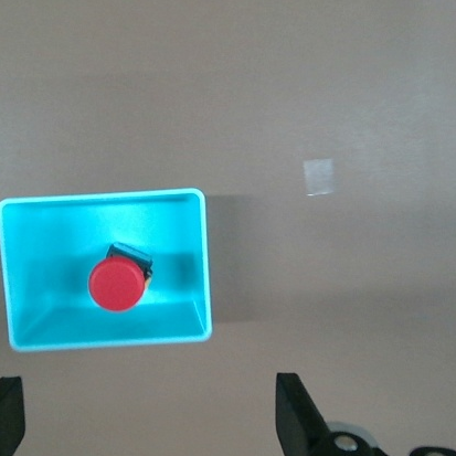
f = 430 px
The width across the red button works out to 0.04 meters.
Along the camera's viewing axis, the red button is 0.29 meters out.
